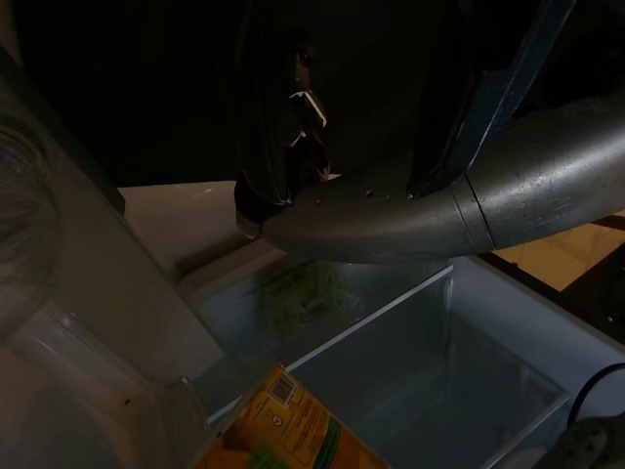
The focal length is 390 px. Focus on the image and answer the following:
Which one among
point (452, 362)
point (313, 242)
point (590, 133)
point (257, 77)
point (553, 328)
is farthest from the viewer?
point (452, 362)

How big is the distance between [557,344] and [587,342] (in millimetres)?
41

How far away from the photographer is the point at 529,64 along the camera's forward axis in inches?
2.60

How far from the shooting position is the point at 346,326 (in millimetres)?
556

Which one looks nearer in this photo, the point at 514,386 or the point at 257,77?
the point at 257,77

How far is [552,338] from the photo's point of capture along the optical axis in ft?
1.587

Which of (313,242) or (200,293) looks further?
(200,293)

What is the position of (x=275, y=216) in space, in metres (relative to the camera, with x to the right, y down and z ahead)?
(-0.030, -0.021, 0.322)

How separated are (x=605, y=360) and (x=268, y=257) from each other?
46.4 cm

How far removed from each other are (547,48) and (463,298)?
57.9 cm

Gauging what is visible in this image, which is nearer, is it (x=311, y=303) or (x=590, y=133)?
(x=590, y=133)

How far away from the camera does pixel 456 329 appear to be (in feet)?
2.098

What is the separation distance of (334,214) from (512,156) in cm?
12.3

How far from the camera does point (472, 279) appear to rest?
570 mm

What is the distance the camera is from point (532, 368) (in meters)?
0.527

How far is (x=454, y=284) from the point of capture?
59.9 centimetres

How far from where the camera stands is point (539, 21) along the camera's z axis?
63mm

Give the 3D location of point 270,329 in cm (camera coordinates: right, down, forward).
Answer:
(-6.4, 13.7, 59.9)

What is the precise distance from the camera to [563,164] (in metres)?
0.223

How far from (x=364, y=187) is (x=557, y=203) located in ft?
0.402

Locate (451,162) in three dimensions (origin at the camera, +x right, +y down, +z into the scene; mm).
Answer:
(31, -18, 86)

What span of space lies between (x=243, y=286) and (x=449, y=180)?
0.558m

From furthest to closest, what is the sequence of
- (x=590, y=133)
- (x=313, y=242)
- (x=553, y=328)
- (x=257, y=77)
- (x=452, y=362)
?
(x=452, y=362) > (x=553, y=328) > (x=313, y=242) > (x=590, y=133) > (x=257, y=77)
